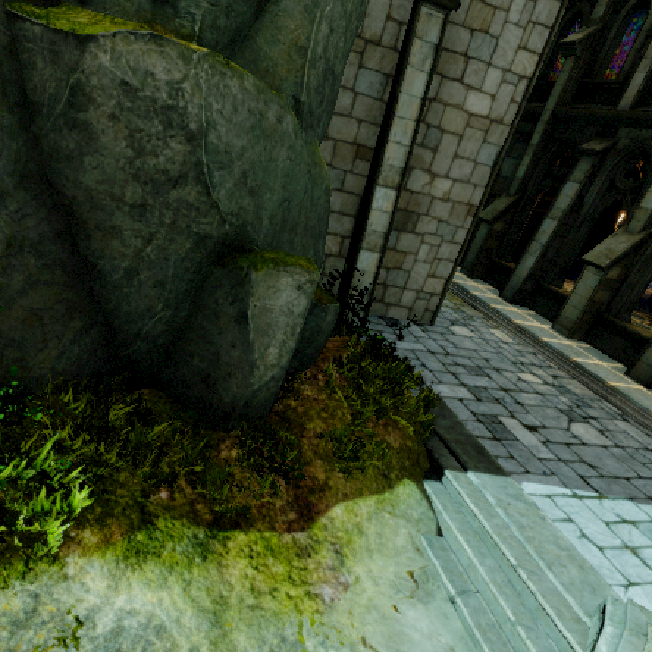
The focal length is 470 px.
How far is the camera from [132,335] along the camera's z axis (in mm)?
5790

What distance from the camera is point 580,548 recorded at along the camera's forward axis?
5606 mm

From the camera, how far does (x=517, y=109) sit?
35.2 feet

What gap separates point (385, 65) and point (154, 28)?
201 inches

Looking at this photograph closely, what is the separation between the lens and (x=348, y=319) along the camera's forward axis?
9684 millimetres

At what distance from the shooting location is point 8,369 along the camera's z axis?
4.56 m

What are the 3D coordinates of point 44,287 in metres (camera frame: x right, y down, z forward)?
(-3.03, -0.41, 4.89)

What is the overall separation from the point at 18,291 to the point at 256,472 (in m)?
3.27

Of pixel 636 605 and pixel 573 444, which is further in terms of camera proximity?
pixel 573 444

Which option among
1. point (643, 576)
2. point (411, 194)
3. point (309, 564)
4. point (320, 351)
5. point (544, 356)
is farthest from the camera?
point (544, 356)

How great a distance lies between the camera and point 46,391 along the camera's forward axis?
16.1 ft

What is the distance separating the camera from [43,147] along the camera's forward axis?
4797 millimetres

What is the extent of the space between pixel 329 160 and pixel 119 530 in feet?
24.5

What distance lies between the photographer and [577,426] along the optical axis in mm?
8899

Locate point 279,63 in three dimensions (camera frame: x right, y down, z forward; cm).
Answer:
(-59, -312, 608)

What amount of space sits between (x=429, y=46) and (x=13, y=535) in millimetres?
9493

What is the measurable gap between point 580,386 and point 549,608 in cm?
738

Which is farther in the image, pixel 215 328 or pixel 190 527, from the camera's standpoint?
pixel 215 328

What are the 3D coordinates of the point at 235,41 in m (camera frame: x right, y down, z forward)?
(-1.08, -3.26, 5.83)

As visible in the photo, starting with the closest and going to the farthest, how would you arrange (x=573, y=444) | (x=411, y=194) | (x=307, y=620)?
(x=307, y=620) < (x=573, y=444) < (x=411, y=194)

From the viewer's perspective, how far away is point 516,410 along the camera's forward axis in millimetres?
8834

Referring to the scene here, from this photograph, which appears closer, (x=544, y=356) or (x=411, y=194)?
(x=411, y=194)

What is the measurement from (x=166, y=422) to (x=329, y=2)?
5533mm
